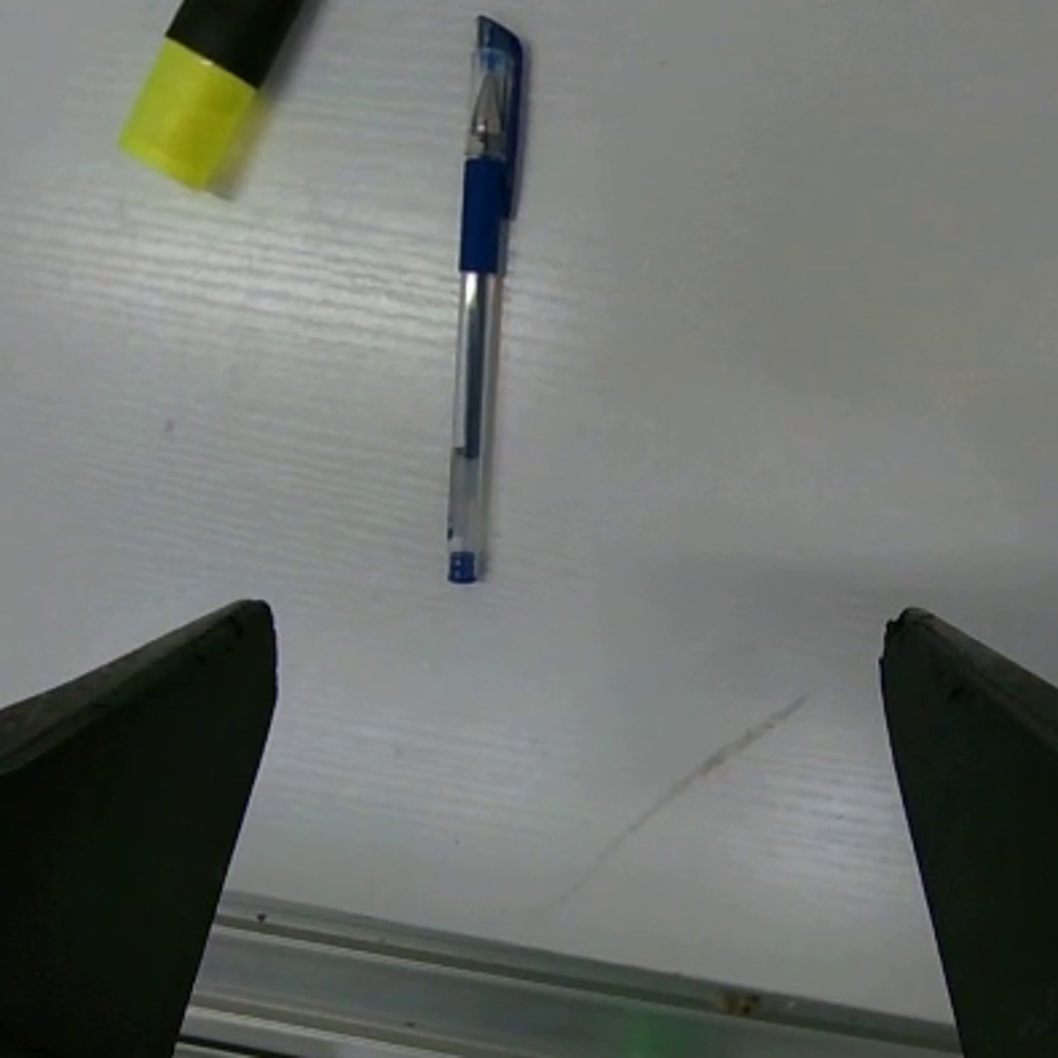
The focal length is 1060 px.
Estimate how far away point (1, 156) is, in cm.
29.5
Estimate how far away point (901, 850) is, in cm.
29.0
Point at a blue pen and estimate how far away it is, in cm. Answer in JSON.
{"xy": [499, 60], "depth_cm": 27.1}
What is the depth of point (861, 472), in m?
0.28
